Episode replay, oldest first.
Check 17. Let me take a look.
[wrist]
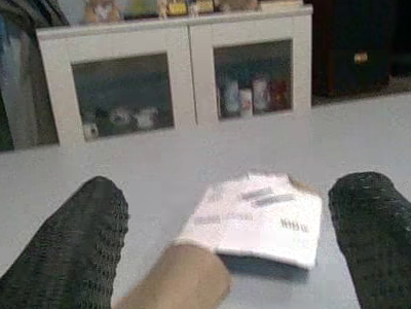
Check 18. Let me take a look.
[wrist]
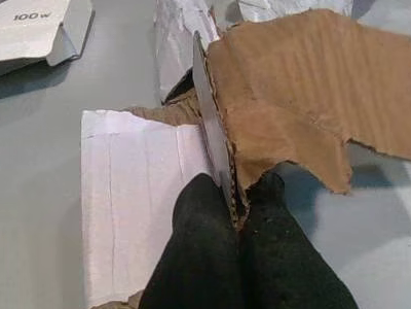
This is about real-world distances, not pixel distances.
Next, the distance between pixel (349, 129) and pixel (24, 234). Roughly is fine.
0.11 meters
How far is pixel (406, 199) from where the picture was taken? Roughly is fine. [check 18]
0.12 meters
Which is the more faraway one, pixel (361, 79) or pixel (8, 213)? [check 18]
Pixel (8, 213)
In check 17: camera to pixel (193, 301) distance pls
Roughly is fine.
0.26 meters
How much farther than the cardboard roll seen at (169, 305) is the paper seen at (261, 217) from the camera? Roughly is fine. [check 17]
0.07 meters
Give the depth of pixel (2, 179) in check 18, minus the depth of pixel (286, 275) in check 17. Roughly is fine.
-0.12 meters
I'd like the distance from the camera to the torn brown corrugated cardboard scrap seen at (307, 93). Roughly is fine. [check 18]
0.11 meters
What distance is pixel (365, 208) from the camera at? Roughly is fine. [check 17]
0.09 meters
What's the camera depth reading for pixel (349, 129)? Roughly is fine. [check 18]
0.11 meters
